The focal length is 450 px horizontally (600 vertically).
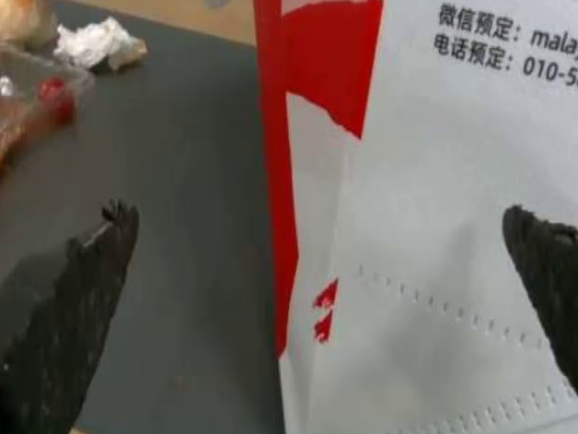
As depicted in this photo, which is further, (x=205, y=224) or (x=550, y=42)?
(x=205, y=224)

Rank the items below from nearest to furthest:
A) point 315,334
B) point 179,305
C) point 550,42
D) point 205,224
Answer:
point 550,42 < point 315,334 < point 179,305 < point 205,224

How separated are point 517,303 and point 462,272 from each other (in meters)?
0.019

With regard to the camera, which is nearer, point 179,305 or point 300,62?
point 300,62

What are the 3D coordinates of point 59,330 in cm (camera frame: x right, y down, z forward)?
(-4.6, 1.7, 8.9)

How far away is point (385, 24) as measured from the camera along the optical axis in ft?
0.433

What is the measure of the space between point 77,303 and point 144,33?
47.9 cm

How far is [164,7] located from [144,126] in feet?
0.814

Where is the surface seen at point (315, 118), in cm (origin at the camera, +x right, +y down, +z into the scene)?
(0.9, -2.6, 15.8)

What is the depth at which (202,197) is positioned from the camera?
13.77 inches

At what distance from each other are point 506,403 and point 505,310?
29 millimetres

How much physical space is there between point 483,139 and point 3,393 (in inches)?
4.98

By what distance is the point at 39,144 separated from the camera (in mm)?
367

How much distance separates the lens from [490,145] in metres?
0.133

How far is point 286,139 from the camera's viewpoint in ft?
0.575

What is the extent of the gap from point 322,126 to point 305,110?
0.010 metres

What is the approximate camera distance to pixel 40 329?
0.084 metres

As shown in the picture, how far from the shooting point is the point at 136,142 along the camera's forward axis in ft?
1.263

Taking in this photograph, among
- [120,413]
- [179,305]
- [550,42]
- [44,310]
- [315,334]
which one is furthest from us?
[179,305]

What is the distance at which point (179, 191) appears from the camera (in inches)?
13.82

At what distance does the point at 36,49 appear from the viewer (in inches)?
18.61

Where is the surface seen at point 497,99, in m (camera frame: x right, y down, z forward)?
(0.059, -0.025, 0.128)

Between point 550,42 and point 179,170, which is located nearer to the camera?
point 550,42
